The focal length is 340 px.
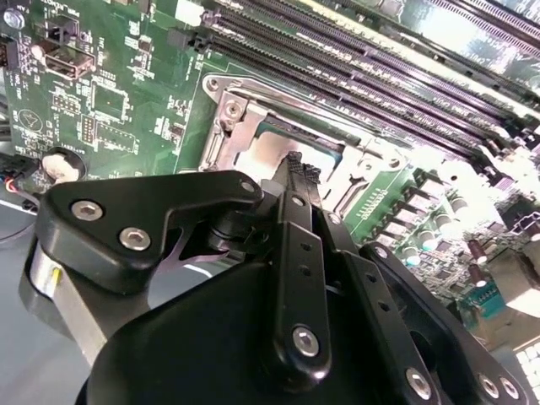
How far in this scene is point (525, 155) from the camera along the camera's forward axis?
138 mm

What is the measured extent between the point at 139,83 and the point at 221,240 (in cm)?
9.3

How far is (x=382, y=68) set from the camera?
136 mm

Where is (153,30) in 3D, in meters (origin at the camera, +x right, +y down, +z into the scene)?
(-0.048, -0.071, 0.139)

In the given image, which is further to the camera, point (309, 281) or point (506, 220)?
point (506, 220)

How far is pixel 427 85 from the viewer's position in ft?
0.452

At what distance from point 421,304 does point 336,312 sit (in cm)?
3.3

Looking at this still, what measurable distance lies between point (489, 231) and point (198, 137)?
16.6 cm

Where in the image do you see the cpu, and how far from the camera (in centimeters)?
[256,158], 16.5 centimeters

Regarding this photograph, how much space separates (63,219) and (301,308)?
5.2 cm

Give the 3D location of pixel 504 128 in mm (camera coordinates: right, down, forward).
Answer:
(102, -31, 143)

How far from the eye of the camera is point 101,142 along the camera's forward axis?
17.6cm

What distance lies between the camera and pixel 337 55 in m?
0.134

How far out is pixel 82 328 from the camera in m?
0.067

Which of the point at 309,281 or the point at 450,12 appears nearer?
the point at 309,281

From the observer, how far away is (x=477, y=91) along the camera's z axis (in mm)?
137

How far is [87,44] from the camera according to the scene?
14.5 cm

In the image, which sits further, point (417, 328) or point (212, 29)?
point (212, 29)
